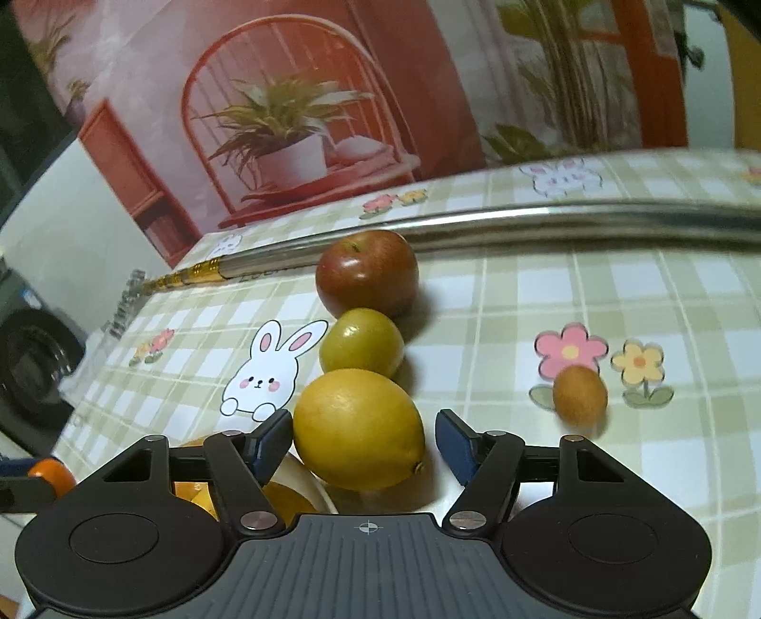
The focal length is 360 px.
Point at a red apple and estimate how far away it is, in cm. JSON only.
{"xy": [365, 269], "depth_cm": 20.8}
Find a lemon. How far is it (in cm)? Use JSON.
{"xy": [357, 428], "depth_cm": 11.9}
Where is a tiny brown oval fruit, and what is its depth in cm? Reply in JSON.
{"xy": [580, 394], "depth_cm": 13.1}
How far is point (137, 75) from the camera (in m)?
0.47
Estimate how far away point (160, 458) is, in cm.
7.6
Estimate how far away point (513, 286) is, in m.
0.22
